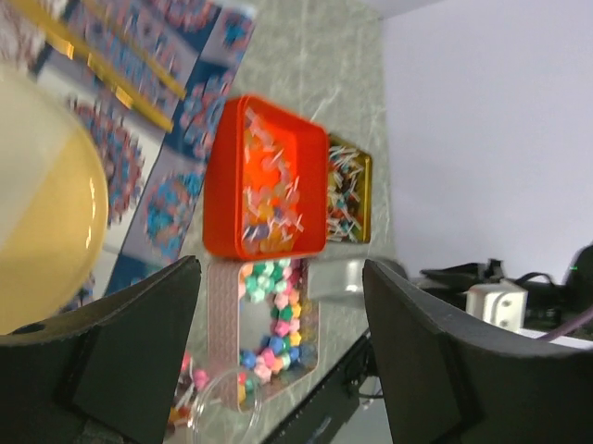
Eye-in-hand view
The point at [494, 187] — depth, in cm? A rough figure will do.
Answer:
83 centimetres
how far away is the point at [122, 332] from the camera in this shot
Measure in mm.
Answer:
84 millimetres
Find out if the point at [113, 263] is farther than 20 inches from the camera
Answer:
no
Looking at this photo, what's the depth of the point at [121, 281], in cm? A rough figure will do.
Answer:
33 centimetres
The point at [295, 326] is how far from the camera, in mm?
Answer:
536 millimetres
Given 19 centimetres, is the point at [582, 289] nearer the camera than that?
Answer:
no
